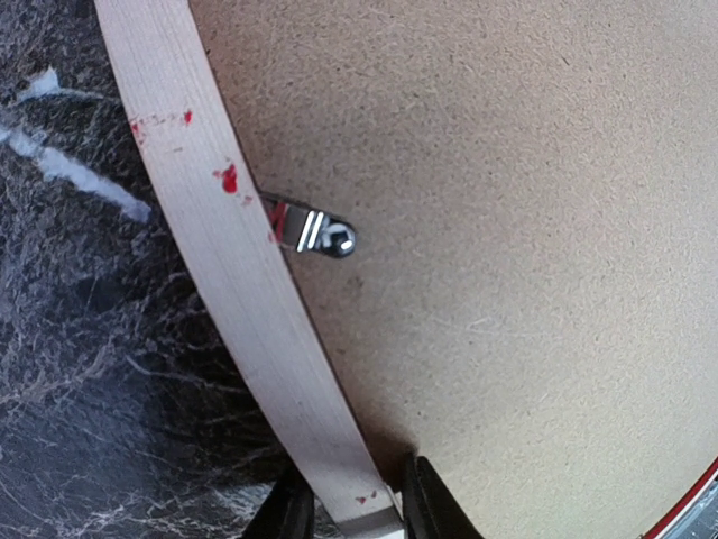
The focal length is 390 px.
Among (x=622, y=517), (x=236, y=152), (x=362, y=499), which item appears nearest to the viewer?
(x=236, y=152)

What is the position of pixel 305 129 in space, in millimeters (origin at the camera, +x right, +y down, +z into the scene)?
(-9, -29, 76)

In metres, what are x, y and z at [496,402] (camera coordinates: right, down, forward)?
(0.042, 0.037, 0.099)

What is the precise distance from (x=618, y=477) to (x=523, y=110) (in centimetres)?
16.5

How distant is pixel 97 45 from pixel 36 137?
0.02 m

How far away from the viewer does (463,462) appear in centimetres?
10.3

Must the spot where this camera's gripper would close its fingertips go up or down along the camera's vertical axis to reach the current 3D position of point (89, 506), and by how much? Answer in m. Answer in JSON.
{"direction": "down", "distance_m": 0.019}

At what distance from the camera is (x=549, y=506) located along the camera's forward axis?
12.0 cm

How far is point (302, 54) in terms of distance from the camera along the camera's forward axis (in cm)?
7.2

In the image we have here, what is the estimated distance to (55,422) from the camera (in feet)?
0.25

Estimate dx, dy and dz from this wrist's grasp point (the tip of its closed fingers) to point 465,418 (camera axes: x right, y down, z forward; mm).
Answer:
(30, -13, 6)

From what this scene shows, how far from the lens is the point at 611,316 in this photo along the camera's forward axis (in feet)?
0.33

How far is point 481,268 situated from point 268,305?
0.05 m

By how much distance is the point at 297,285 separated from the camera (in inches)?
3.20

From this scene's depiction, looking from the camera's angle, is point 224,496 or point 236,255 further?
point 224,496

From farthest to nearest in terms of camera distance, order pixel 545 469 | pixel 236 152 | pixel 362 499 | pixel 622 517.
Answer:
pixel 622 517, pixel 545 469, pixel 362 499, pixel 236 152

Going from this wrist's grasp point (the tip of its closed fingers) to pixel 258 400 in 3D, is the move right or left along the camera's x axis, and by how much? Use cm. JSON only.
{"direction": "left", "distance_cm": 2.2}

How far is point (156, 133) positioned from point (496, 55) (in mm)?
77

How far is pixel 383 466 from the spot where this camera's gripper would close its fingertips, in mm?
10

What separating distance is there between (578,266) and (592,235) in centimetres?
1.0

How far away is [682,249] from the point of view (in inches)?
4.09

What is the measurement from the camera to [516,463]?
108mm

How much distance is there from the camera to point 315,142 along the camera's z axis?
0.251ft

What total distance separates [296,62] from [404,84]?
2.4 cm

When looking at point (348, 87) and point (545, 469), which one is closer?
point (348, 87)

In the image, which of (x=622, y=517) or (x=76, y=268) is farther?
(x=622, y=517)

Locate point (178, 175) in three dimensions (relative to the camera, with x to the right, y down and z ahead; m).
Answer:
(-0.032, -0.018, 0.066)
